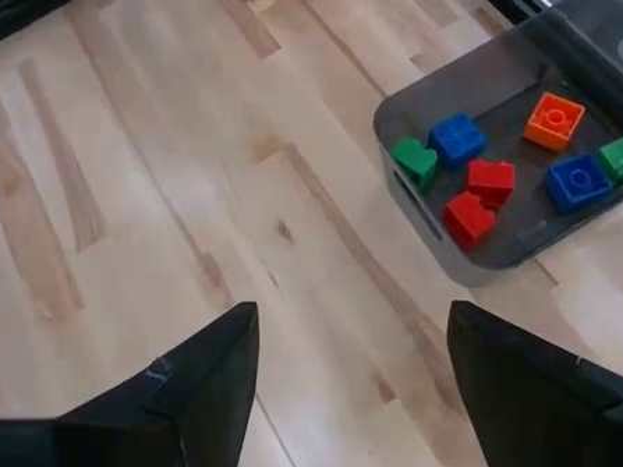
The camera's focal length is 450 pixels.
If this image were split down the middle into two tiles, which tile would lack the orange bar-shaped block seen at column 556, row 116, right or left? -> Left
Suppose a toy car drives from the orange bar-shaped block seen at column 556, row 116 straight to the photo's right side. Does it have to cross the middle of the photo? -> No
